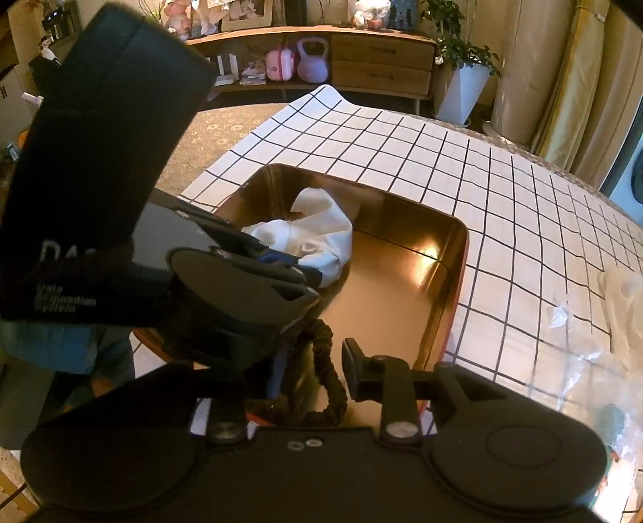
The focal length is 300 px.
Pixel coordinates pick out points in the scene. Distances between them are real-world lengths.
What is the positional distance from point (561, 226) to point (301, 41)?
5.000 feet

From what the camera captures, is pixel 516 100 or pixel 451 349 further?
pixel 516 100

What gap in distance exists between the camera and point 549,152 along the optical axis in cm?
106.2

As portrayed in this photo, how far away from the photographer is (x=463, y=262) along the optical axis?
0.189 metres

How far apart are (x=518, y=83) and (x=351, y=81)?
2.930 ft

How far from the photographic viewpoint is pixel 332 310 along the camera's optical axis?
0.785 feet

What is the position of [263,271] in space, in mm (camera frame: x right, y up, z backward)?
(-23, 1, -128)

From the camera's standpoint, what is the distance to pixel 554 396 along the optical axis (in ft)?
0.596

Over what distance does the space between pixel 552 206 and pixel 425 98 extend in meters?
1.314

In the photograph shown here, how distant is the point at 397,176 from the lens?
13.69 inches

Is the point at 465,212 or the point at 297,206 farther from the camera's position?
the point at 465,212

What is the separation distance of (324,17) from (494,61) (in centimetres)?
98.6

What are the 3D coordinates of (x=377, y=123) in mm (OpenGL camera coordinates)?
(98, 243, -434)

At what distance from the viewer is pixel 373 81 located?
1.293 metres

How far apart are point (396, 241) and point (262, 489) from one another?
24.9 cm

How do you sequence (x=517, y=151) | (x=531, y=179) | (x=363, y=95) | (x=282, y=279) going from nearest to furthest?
(x=282, y=279)
(x=531, y=179)
(x=517, y=151)
(x=363, y=95)

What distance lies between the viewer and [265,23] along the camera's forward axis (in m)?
1.288

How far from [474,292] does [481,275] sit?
24mm

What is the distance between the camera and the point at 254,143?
39.1 centimetres

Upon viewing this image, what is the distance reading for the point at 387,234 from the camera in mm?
265

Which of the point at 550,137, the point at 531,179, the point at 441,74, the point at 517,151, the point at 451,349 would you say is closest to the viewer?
the point at 451,349

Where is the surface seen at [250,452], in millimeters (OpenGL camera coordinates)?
(-13, -35, -50)

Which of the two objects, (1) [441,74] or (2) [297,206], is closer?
(2) [297,206]
